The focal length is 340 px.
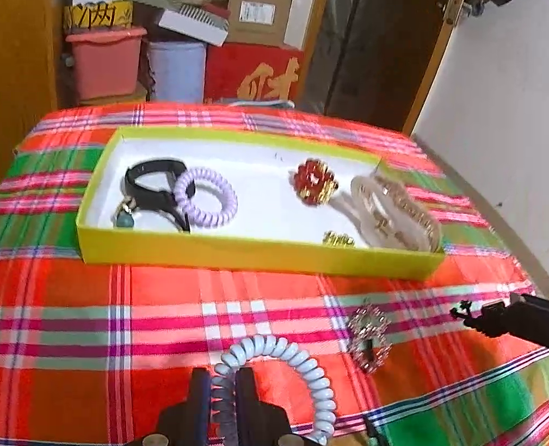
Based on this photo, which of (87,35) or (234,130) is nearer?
(234,130)

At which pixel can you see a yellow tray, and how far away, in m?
(260, 254), 0.218 m

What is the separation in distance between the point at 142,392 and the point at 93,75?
0.91 meters

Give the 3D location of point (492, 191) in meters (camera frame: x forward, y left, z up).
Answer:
(1.620, -1.245, 0.244)

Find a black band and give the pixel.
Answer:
(147,180)

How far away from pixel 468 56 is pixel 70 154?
207.9 cm

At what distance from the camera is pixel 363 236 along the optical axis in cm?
29.1

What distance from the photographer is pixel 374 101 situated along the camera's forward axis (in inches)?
81.66

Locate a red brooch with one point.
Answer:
(312, 180)

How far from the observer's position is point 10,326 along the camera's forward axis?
14.7 cm

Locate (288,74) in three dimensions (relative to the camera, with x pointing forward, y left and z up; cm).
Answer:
(123.9, -7.0, 59.4)

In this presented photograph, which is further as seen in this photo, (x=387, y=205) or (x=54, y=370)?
(x=387, y=205)

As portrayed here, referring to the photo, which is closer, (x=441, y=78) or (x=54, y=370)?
(x=54, y=370)

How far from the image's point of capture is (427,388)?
189 mm

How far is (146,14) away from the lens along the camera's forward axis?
802mm

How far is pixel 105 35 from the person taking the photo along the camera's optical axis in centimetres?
71.7

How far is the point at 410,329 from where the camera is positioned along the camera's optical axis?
225 millimetres

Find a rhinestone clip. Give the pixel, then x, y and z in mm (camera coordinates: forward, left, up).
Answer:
(368, 338), at (209, -65, -74)

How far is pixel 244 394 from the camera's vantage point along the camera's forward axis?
0.09 m

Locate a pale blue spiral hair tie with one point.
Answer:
[310,382]

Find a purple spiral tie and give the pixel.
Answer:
(204, 197)

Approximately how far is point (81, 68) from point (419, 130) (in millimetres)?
1937

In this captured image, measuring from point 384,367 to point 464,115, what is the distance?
1985 mm
